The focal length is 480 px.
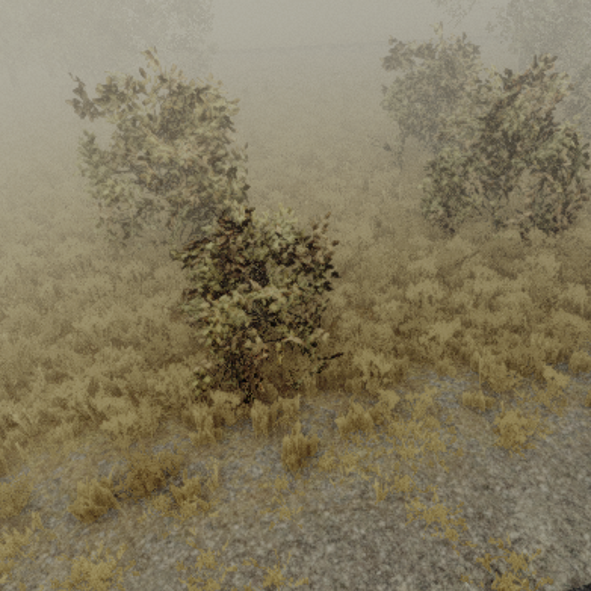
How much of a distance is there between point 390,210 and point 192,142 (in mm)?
4927

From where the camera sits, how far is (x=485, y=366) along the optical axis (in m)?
6.59

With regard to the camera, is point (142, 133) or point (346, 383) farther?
point (142, 133)

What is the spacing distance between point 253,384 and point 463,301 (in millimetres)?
4231

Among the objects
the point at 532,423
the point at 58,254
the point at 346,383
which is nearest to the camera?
the point at 532,423

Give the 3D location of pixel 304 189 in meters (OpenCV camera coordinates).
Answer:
(0.24, -2.71, 13.28)

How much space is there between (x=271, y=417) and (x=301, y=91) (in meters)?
25.1

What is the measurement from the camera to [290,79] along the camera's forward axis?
1234 inches

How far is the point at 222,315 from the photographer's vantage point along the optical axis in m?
6.24

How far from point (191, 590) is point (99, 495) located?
157 cm

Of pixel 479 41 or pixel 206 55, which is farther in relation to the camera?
pixel 479 41

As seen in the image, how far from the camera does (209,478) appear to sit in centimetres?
530

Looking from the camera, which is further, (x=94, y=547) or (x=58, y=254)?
(x=58, y=254)

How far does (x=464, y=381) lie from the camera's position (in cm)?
696

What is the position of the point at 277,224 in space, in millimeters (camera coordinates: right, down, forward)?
(-233, -872, 6373)

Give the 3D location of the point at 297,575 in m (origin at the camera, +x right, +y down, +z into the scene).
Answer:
(0.01, 2.78, 4.47)

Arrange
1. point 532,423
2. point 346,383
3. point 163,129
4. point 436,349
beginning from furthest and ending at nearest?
point 163,129 > point 436,349 > point 346,383 > point 532,423

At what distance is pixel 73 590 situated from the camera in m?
4.37

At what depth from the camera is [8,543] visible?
4.71 m

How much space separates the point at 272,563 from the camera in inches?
181

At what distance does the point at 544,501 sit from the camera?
16.8 feet
